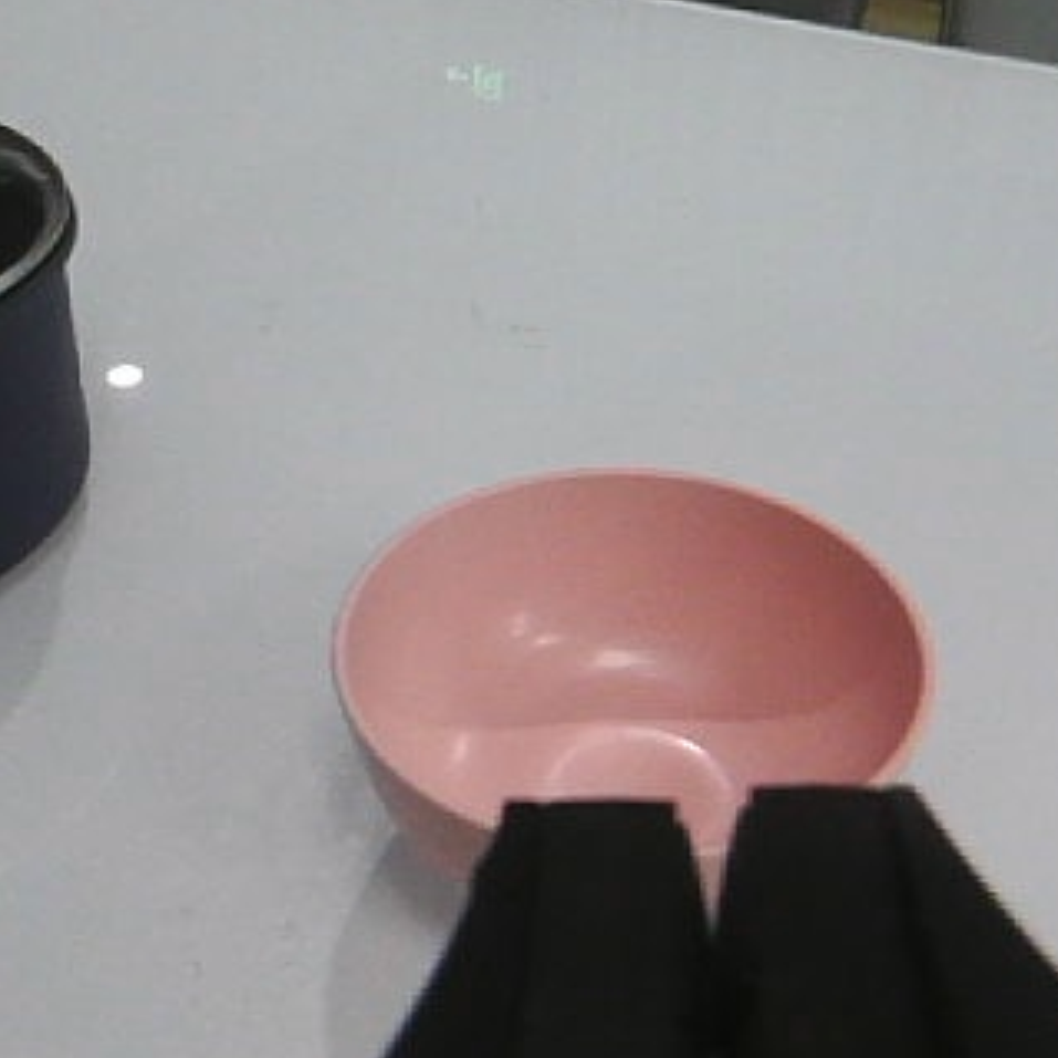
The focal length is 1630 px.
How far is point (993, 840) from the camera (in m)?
0.400
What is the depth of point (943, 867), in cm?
9.8
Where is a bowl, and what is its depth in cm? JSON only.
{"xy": [568, 635], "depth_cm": 41.7}
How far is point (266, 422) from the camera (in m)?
0.530
